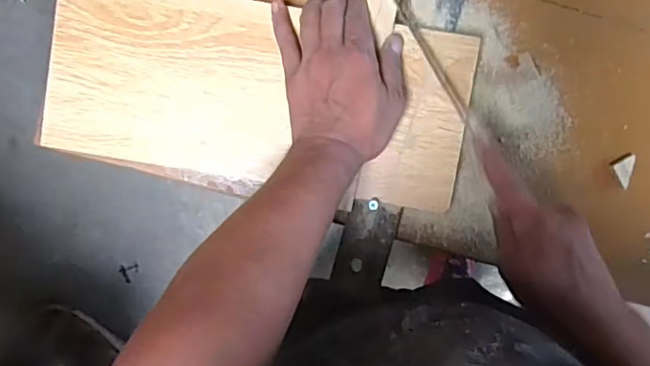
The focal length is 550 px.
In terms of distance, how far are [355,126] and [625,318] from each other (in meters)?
0.24

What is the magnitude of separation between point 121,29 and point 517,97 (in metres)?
0.36

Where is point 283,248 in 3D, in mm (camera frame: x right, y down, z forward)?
(-26, 42, 345)

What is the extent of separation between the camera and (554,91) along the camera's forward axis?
511 mm

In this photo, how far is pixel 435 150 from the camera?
48.2 cm

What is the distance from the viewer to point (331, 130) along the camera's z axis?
0.44 meters

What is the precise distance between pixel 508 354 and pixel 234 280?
0.16 meters

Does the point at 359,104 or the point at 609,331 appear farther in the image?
the point at 359,104

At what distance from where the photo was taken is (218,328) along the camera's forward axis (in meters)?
0.28

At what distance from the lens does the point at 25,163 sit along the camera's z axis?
134.8 cm

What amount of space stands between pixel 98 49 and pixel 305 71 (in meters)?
0.19

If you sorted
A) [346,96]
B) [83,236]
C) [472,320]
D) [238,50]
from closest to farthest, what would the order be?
[472,320] → [346,96] → [238,50] → [83,236]

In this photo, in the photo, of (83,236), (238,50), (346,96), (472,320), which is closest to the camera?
(472,320)

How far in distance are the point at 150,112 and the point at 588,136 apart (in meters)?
0.41

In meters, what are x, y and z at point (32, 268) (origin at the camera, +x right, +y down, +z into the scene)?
(-0.729, 0.215, 1.380)

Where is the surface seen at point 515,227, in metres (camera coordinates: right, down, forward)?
(0.148, 0.035, 0.417)

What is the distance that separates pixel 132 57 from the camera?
498 millimetres

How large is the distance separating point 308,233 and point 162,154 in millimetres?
199

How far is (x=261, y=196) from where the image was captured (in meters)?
0.38

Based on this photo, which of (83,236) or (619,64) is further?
(83,236)

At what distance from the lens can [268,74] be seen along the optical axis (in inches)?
19.32

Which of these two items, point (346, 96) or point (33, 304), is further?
point (33, 304)

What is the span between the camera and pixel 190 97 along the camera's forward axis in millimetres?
498
